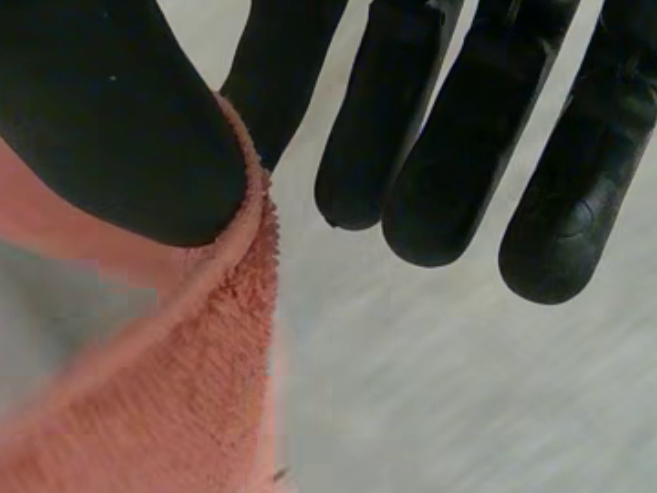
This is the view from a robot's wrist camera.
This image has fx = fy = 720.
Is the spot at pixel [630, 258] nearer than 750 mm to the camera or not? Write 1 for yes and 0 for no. 1
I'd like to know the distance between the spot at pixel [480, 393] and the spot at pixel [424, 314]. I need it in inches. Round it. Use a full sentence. The distance from the spot at pixel [480, 393] to the spot at pixel [424, 314] is 3 in.
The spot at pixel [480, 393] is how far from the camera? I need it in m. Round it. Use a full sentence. Measured from the camera, the spot at pixel [480, 393] is 0.56 m away.
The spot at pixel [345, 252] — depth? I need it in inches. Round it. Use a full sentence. The depth of the spot at pixel [345, 252] is 24 in.
